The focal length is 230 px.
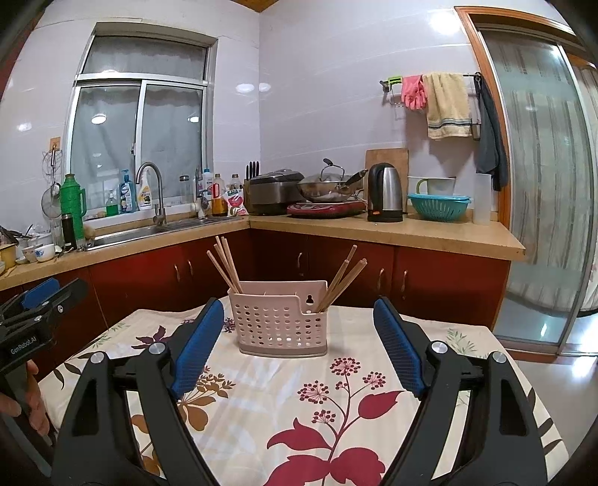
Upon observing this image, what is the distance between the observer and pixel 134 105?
3.593ft

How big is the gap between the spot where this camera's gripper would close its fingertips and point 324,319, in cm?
31.0

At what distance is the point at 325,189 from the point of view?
105.8 centimetres

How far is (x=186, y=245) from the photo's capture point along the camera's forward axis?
887 mm

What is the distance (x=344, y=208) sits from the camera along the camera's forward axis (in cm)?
101.6

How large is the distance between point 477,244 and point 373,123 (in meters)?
0.963

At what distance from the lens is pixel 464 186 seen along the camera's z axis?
2.985 ft

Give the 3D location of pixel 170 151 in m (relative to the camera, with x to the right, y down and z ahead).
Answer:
(-0.955, -0.663, 1.418)

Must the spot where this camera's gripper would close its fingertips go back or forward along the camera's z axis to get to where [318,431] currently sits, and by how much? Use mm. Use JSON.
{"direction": "forward", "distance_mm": 121}

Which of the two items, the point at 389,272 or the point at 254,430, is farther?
the point at 389,272

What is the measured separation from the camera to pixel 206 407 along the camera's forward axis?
287 millimetres

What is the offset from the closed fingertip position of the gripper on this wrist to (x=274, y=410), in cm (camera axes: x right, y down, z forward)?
(-4.2, 23.5, 16.5)

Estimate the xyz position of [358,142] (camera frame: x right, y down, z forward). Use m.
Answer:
(0.353, -0.585, 1.253)

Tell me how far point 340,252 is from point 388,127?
819mm

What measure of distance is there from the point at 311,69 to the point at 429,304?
1629 mm

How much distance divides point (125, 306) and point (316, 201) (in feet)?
3.177

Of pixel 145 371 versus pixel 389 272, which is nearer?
pixel 145 371

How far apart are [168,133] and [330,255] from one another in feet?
4.893

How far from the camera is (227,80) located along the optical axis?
1469 mm

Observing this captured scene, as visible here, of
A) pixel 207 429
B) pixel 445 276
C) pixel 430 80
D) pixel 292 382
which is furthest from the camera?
pixel 430 80

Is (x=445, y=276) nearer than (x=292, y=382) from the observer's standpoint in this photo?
No

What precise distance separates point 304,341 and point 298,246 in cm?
55.8

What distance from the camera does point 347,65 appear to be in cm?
115.3

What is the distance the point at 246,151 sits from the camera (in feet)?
5.645

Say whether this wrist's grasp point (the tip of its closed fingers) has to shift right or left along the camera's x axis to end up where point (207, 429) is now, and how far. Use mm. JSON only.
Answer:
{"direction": "left", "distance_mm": 141}

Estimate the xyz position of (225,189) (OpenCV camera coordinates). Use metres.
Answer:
(-0.472, -0.331, 1.403)

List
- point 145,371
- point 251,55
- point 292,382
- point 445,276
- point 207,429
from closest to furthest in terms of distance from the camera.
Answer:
point 145,371
point 207,429
point 292,382
point 445,276
point 251,55
